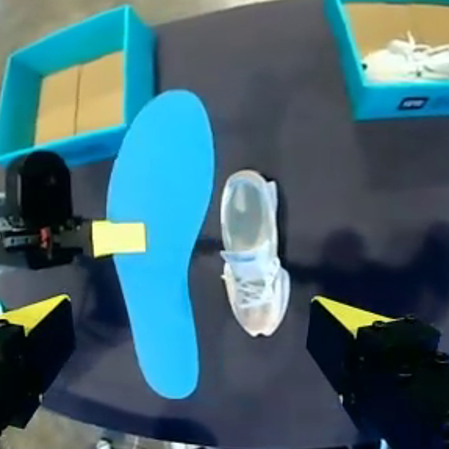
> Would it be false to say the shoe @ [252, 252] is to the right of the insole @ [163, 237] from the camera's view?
No.
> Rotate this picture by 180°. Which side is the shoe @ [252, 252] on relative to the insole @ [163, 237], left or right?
Left.
